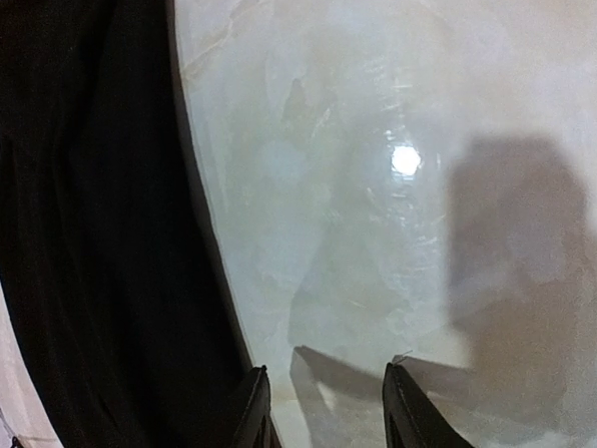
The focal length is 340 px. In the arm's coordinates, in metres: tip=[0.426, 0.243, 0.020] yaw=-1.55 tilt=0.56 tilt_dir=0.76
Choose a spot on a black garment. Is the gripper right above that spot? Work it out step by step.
Black garment: at (112, 287)
Spot straight below the gripper: (339, 366)
Offset right in the picture ≈ -0.098 m
Offset up in the picture ≈ 0.019 m
Picture right, in the arm's axes = (cos(yaw), sin(yaw)) = (cos(-1.55), sin(-1.55)) = (0.021, -1.000)
Picture up, in the arm's axes = (-sin(yaw), cos(yaw)) = (1.000, 0.021)
Move = offset right × picture right + offset up × picture up = -0.098 × (0.021, -1.000) + 0.019 × (1.000, 0.021) = (0.017, 0.098) m
Target = tip + move = (0.426, 0.243) + (0.017, 0.098) = (0.443, 0.341) m
Distance to move = √(0.017² + 0.098²) = 0.099 m
Lined up (within 0.02 m)? 0.099 ≥ 0.02, so no
